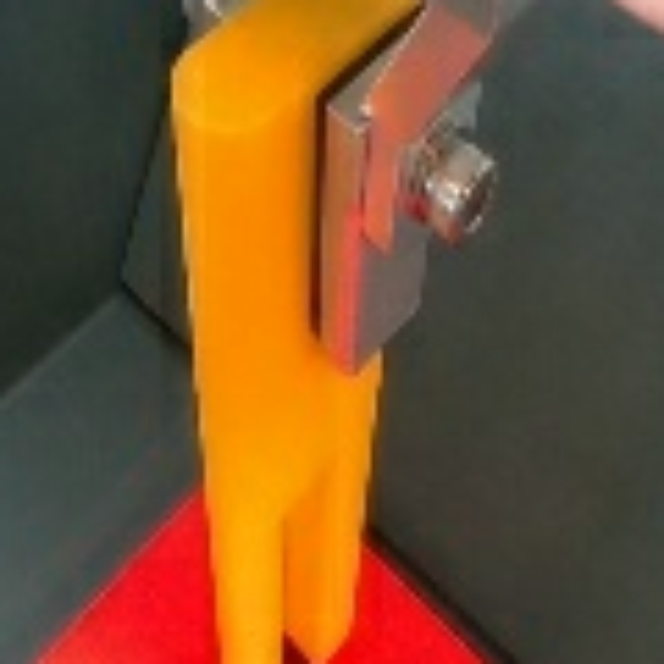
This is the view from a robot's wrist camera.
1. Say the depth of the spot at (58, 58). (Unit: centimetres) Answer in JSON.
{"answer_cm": 31.1}
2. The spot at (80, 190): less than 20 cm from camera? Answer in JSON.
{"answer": false}
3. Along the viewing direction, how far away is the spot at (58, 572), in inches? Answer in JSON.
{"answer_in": 11.4}
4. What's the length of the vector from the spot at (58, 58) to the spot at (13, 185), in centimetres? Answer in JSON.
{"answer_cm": 3.8}
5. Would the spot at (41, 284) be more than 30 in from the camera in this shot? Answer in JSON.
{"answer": false}
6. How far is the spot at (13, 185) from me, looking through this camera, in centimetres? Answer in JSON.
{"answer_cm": 30.9}
